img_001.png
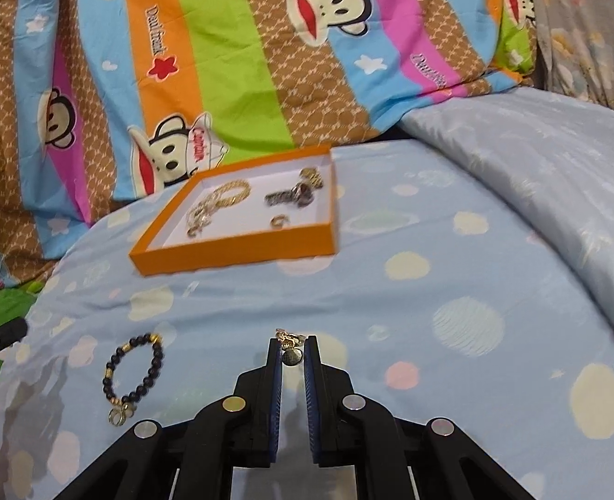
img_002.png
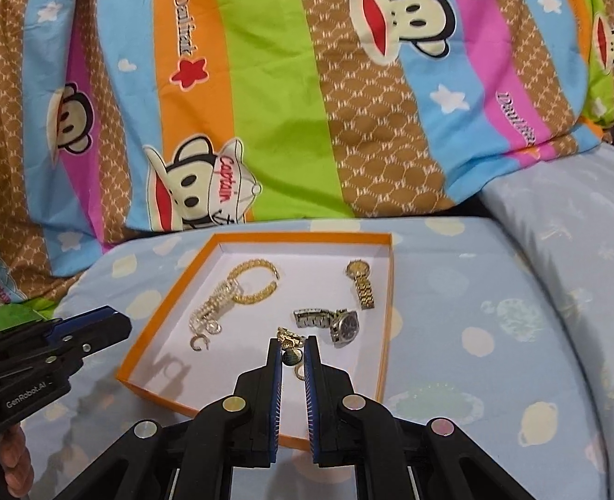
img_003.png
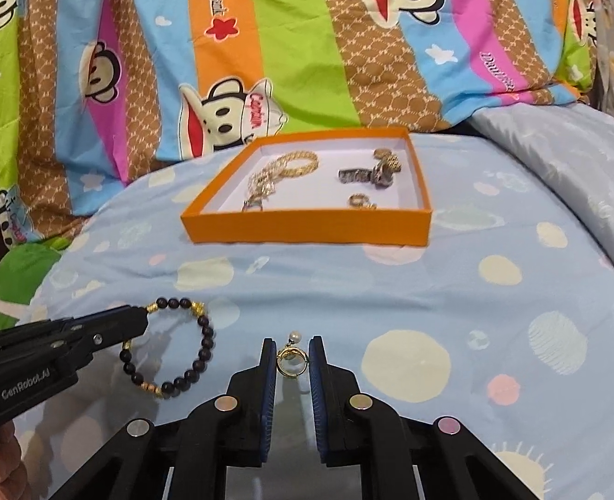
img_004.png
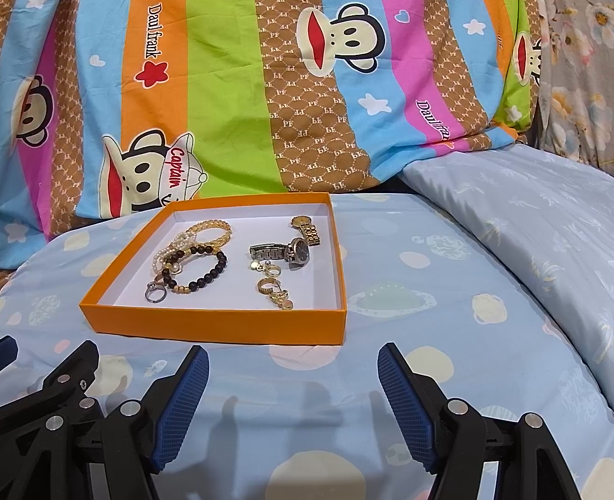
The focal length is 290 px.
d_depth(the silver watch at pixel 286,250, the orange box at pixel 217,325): 3.8 in.
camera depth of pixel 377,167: 17.2 in.
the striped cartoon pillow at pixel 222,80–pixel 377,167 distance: 12.8 in.
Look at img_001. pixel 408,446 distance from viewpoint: 2.3 in.
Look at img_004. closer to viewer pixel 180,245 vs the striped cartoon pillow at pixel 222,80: Pixel 180,245.
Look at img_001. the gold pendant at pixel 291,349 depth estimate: 4.9 in.
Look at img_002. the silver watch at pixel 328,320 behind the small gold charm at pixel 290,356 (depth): 4.4 in.
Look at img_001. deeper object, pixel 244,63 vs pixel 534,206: Pixel 244,63.
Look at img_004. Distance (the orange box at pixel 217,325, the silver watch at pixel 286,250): 4.5 in.
